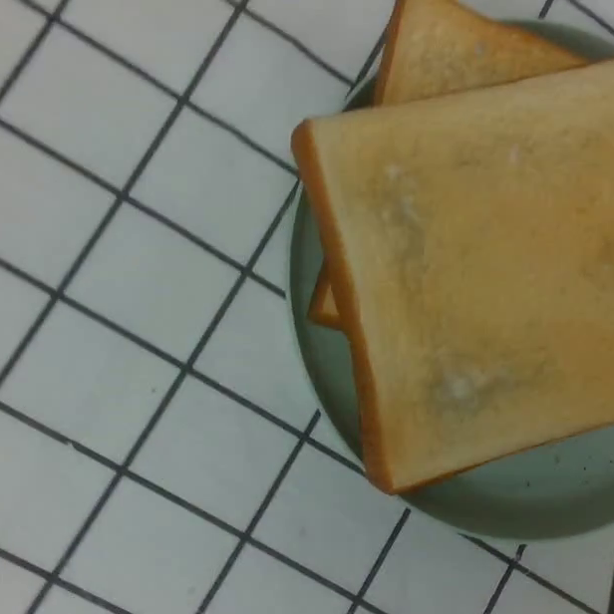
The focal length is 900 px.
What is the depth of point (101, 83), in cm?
29.6
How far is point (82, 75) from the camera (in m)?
0.294
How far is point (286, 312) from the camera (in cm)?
31.3
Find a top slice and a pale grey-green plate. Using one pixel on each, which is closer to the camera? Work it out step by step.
Top slice: pixel (483, 187), depth: about 28.3 cm
Pale grey-green plate: pixel (558, 489), depth: about 34.2 cm
Compare the depths: 28.3 < 34.2
Answer: top slice
